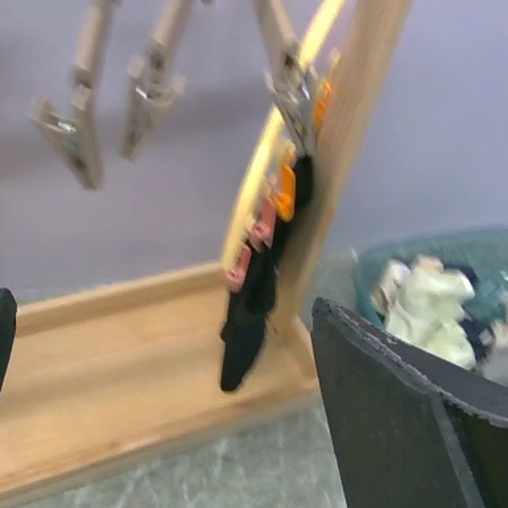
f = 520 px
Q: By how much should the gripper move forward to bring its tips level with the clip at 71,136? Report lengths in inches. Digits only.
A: 5
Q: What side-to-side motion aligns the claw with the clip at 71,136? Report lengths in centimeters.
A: left 5
